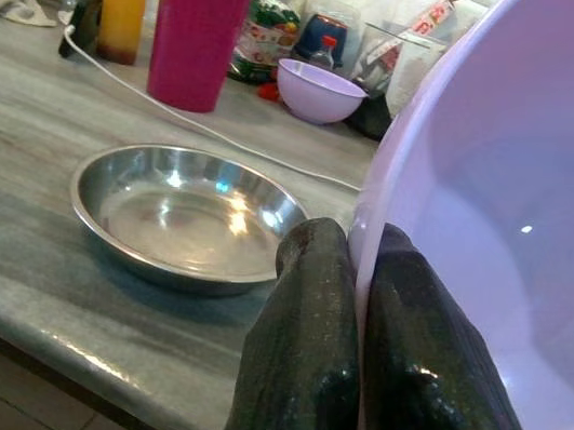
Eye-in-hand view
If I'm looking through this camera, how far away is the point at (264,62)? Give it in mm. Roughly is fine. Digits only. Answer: 709
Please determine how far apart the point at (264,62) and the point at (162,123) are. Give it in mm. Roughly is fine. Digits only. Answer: 300
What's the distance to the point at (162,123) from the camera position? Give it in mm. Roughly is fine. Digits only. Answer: 467
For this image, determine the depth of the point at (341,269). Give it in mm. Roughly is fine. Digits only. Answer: 69
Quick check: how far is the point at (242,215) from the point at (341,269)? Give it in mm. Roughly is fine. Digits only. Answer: 266
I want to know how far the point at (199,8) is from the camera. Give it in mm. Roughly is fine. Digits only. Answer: 463
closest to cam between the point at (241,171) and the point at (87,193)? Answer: point at (87,193)
